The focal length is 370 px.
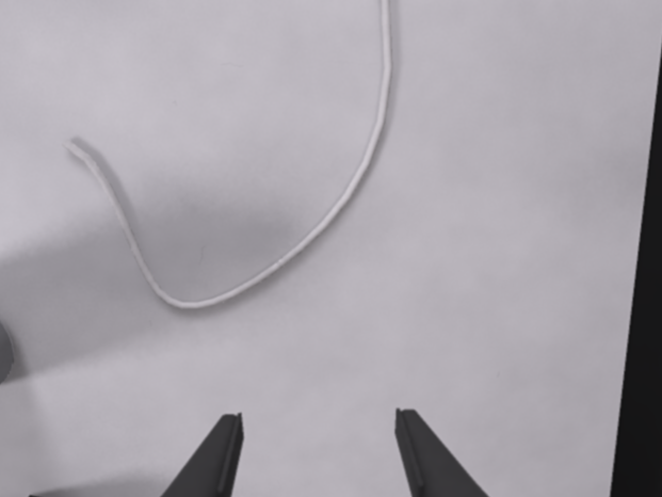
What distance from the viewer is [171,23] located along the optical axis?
16.4 cm

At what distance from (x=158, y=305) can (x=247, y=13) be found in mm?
153

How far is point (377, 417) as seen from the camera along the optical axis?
0.775 ft

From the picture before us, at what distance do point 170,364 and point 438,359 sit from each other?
15.9cm

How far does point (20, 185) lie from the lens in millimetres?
178

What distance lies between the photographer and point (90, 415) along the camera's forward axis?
0.717ft

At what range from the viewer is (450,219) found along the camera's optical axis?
20.2 centimetres

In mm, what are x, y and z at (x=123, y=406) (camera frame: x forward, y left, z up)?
(219, 125, -95)

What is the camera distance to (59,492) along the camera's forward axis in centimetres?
23.3

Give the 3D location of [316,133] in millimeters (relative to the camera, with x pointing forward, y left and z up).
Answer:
(183, 7, 56)

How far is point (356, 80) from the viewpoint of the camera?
6.99 inches

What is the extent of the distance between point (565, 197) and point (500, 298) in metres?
0.064

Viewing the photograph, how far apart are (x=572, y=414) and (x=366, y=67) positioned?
0.250m

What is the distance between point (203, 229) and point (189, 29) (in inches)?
3.64

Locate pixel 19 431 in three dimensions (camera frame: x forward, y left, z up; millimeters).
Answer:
(218, 188, -110)

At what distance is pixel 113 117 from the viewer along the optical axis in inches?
6.80

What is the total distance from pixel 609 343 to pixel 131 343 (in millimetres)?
285

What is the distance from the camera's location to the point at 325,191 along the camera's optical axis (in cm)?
19.2
